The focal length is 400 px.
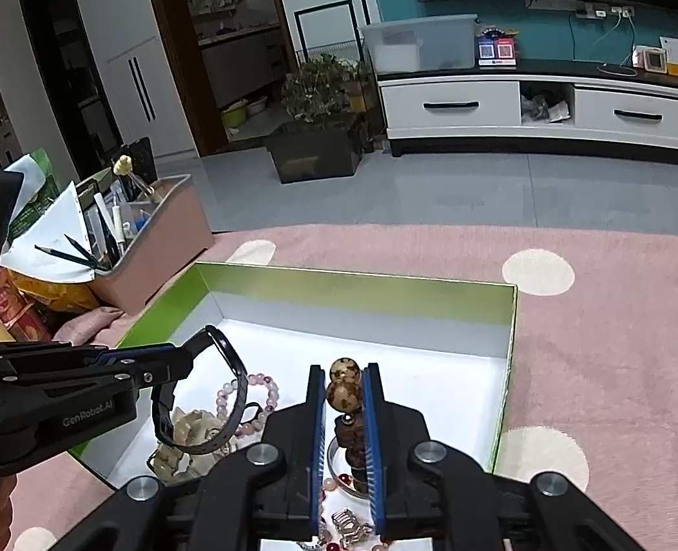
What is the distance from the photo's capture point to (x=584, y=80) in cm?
123.1

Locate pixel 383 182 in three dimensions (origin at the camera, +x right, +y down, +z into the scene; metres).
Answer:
(0.186, -0.388, 1.623)

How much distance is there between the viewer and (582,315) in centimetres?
29.0

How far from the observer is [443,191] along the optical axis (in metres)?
1.460

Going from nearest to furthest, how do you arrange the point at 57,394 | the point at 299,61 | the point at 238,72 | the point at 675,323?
the point at 57,394
the point at 675,323
the point at 299,61
the point at 238,72

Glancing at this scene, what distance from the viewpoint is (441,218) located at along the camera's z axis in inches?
51.83

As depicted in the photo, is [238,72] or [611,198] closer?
[611,198]

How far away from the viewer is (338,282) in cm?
29.4

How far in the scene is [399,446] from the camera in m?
0.081

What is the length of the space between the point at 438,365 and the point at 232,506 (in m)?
0.250

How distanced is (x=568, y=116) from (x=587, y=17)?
53.7 centimetres

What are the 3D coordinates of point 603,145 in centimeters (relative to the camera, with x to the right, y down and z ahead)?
(115.2, -57.0, 138.4)

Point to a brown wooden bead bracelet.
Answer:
[344, 389]

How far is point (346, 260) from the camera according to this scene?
0.429 meters

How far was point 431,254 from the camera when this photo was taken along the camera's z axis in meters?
0.404

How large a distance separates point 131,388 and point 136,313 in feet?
1.104

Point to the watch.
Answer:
[230,373]

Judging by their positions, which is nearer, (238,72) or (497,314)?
(497,314)

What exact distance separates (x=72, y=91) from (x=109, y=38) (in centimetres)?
130.7
